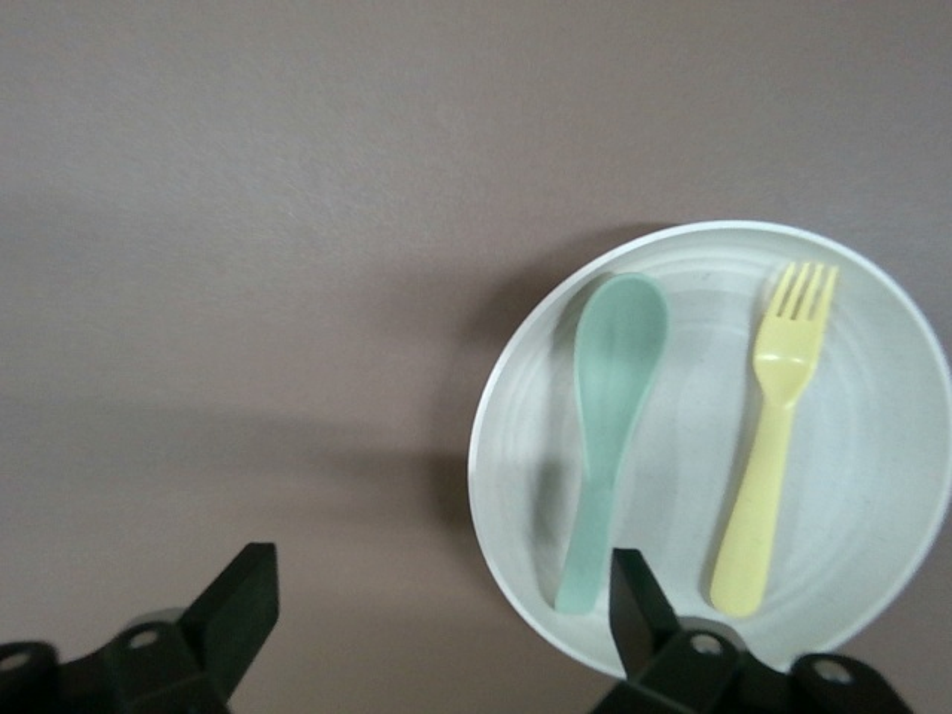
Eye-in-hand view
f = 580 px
Question: What horizontal-and-vertical displacement aligns the gripper with the spoon at <622, 323>?
Answer: 67 mm right; 72 mm up

Question: Which way is the handle at <741, 565> from the gripper, left or right?
Answer: Right

Question: What two moves in the plane normal to the approach direction would put the TCP in line with the fork at <792, 330>?
Answer: 142 mm right; 69 mm up

Question: fingertips to the fork at <792, 330>, forward component along the approach axis only?
Answer: Around 85 mm

Question: How much space is there between your fingertips and the plate at <867, 484>?
Answer: Around 210 mm

